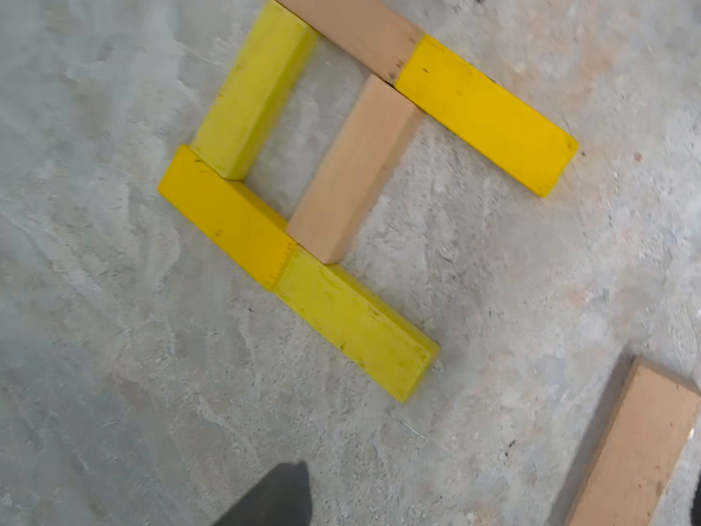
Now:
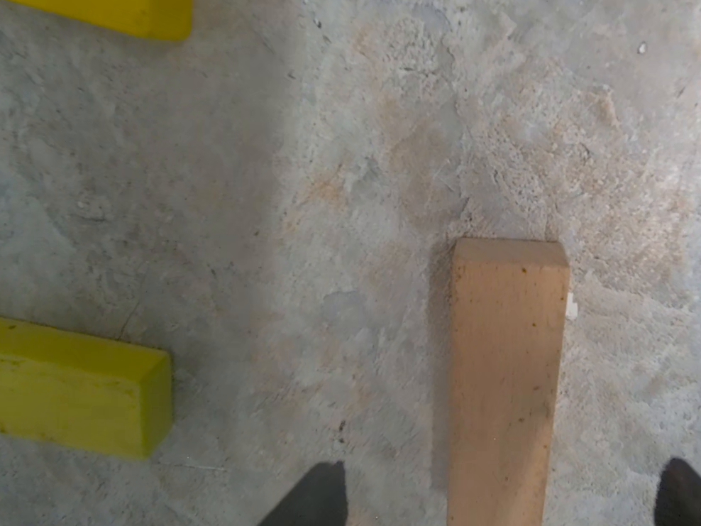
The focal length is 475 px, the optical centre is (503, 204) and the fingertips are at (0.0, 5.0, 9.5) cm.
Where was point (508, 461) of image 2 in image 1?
[620, 512]
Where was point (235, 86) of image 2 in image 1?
[554, 227]
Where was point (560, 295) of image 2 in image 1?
[693, 413]
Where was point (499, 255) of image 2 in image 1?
[662, 373]
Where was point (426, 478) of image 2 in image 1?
[547, 510]
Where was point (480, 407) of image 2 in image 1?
[617, 464]
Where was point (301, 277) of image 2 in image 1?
[536, 338]
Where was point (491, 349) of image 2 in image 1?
[638, 428]
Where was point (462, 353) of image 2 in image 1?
[619, 423]
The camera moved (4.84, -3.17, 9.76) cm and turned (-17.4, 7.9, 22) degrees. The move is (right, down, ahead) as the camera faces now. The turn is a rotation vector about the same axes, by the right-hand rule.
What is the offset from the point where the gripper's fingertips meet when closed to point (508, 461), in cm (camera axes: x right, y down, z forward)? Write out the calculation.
Match in image 1: (620, 512)
Lens distortion: small
With the camera's turn undone = (620, 512) rotated by (17.4, -7.9, -22) degrees = (610, 290)
Parallax in y = 290 - 461 = -171 px
Pixels from centre = 290 - 204 = 86 px
Depth = (focal length * move down - pixels from centre * move ahead) / parallax = (475 * (-3.17) - 86 * 9.76) / (-171) = (-1505.75 - 839.36) / (-171) = -2345.11 / (-171) = 13.7 cm
Right of the camera: about 0.2 cm
Down from the camera: about 6.9 cm
From the fingertips = (right, down, depth) - fingertips = (0.2, 6.9, 13.7) - (0.0, 5.0, 9.5) = (0.2, 1.9, 4.2) cm
Would the fingertips close on that exact spot? no
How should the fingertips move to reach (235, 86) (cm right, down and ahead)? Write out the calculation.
Match in image 1: (554, 227)
Lens distortion: small
With the camera's turn undone = (554, 227) rotated by (17.4, -7.9, -22) degrees = (467, 75)
Parallax in x = 467 - 235 = 232 px
Pixels from centre = 467 - 503 = -36 px
Depth = (focal length * move right - pixels from centre * move ahead) / parallax = (475 * 4.84 - (-36) * 9.76) / 232 = (2299 - (-351.36)) / 232 = 2650.36 / 232 = 11.4 cm
Right of the camera = (x - centre x) * depth / focal length = (235 - 503) * 11.4 / 475 = -6.4 cm
Down from the camera = (y - centre y) * depth / focal length = (86 - 204) * 11.4 / 475 = -2.8 cm
From the fingertips = (right, down, depth) - fingertips = (-6.4, -2.8, 11.4) - (0.0, 5.0, 9.5) = (-6.4, -7.8, 1.9) cm
Would the fingertips close on that exact spot? no
